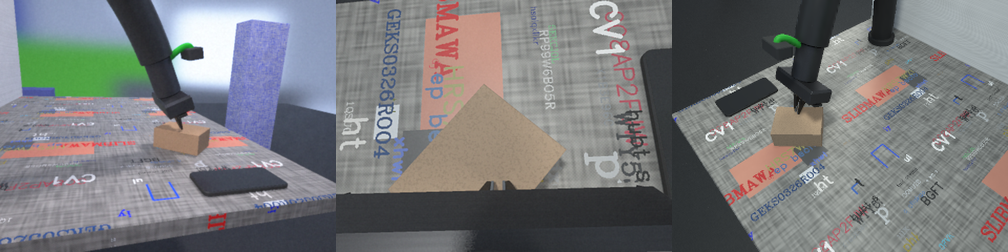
Input: Camera distance of the box seen at (482, 150)?
Output: 15.8cm
Input: Is point (560, 136) less than 40cm away from where the picture was taken? True or false?
Output: true
Input: How far off is point (400, 164) from whoever took this picture?
Output: 21.0cm
Input: Which has more distance from the camera: point (489, 91) or point (514, 3)?
Output: point (514, 3)
Input: Next, the distance between point (541, 78) and the box seen at (482, 150).
Output: 10.6cm
Input: Report the depth value at point (460, 58).
Output: 22.9cm
Input: For this image, determine the depth of point (541, 78).
Output: 21.7cm
Input: What's the z-distance of point (593, 81) from the camera?
Output: 21.1cm
